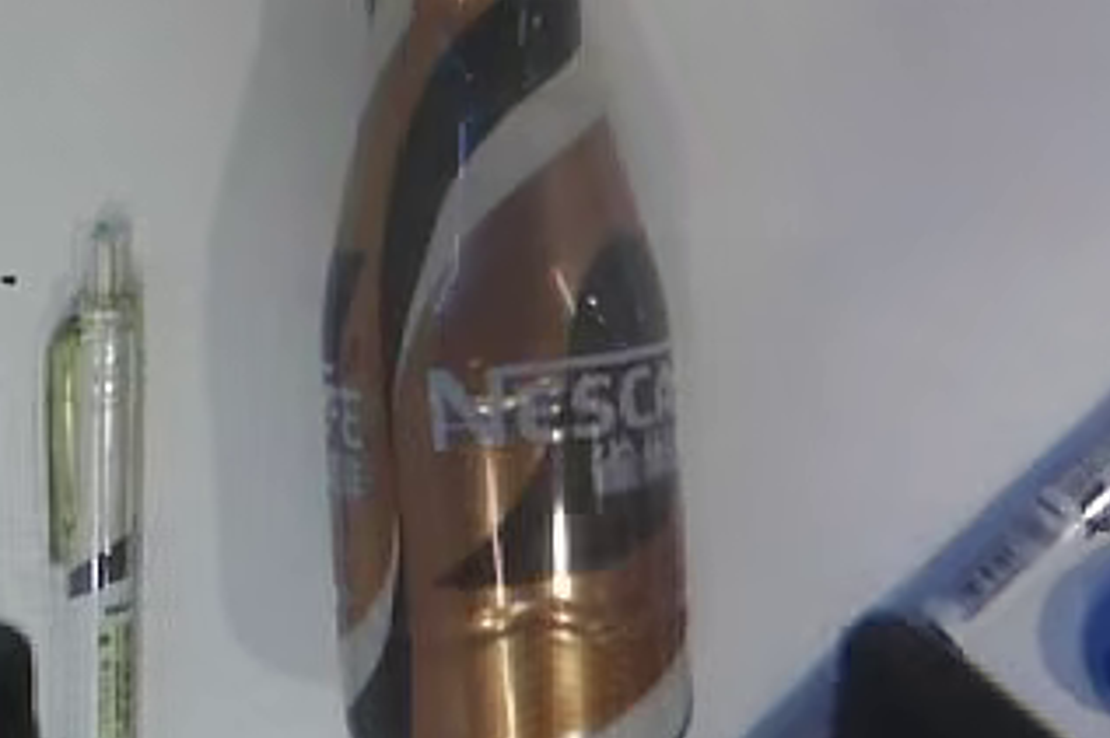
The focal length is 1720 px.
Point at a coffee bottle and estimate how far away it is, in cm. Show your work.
Position in the image: (502, 452)
Opposite edges: (328, 275), (653, 256)
Size in pixels = √((653 - 328)² + (275 - 256)²) = 326 px
Real size ≈ 5.1 cm
Distance = focal length · real size / size in pixels = 1720 · 5.1 / 326 = 26.9 cm
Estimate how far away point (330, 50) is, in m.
0.301
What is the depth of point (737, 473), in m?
0.315
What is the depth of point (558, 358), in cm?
25.4
